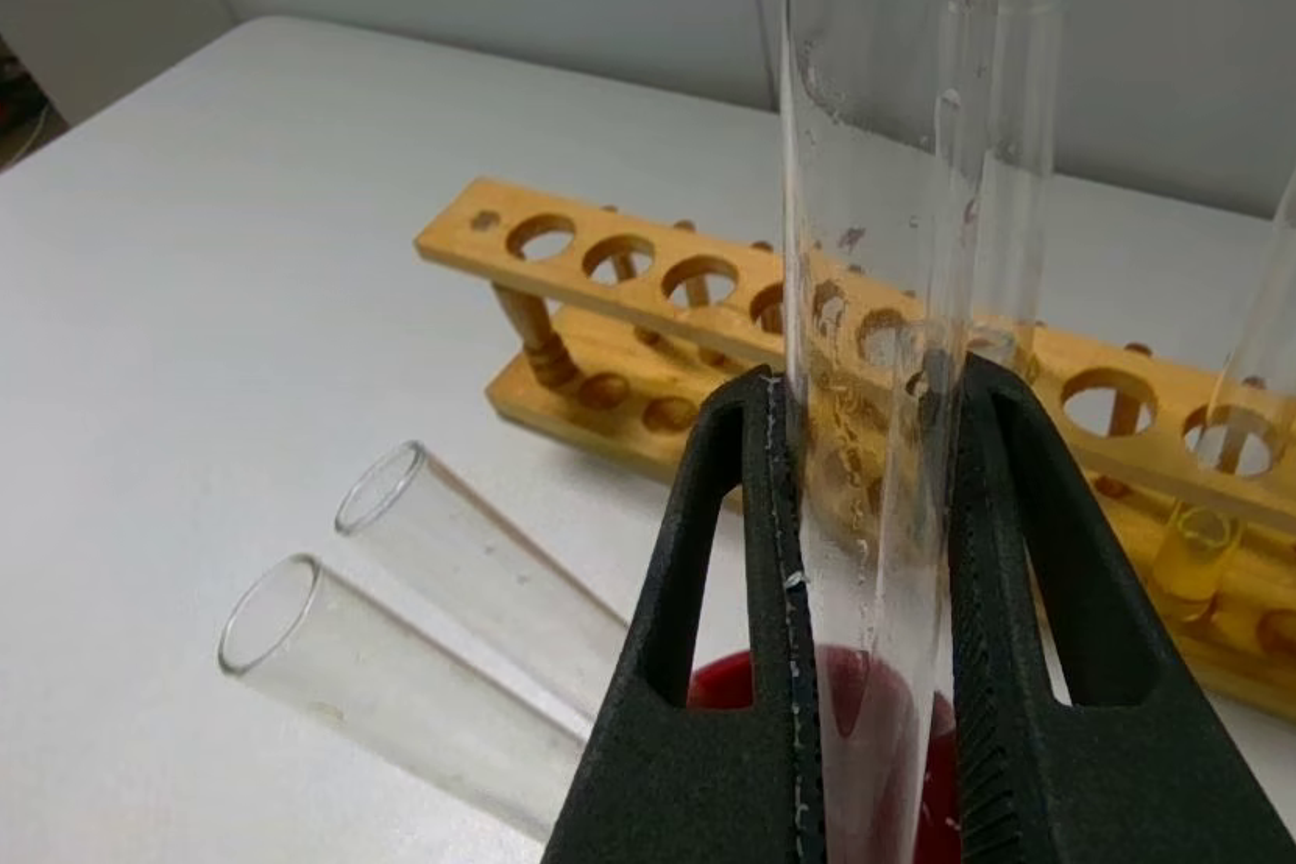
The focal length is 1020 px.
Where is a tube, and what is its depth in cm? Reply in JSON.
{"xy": [318, 648], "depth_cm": 13.2}
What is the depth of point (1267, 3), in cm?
35.8
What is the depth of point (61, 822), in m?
0.294
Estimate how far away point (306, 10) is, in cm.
64.9
